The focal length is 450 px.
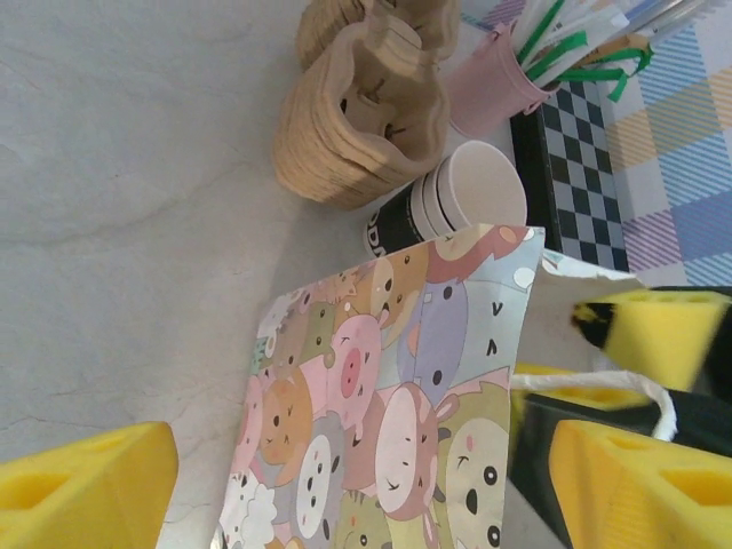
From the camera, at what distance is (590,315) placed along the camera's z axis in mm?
221

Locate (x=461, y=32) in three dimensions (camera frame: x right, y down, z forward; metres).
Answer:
(0.145, -0.346, 0.635)

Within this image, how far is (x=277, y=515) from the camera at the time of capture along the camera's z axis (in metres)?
0.247

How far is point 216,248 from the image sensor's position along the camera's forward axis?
0.379m

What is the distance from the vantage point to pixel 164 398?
1.096 feet

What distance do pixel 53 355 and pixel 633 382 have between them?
1.105 ft

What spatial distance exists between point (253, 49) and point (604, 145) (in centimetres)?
55.4

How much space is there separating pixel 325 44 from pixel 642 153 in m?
0.619

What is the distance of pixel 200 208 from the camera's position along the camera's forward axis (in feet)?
1.241

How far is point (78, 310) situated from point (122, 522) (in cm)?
29.0

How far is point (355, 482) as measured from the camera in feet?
0.636

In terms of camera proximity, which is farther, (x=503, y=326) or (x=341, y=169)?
(x=341, y=169)

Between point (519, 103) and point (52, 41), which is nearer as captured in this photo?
point (52, 41)

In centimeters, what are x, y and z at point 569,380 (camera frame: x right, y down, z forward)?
(7.0, 3.5, 14.9)

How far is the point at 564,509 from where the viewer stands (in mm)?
88

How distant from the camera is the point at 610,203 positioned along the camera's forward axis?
671 millimetres

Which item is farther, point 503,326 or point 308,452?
point 308,452
